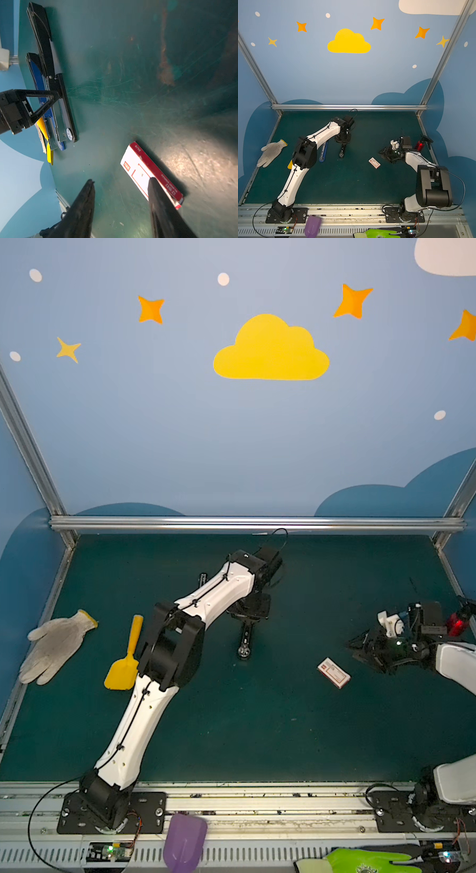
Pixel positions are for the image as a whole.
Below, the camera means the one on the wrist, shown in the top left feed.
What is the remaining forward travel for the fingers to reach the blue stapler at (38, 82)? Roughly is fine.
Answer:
About 320 mm along the axis.
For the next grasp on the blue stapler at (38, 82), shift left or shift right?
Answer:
Looks like left.
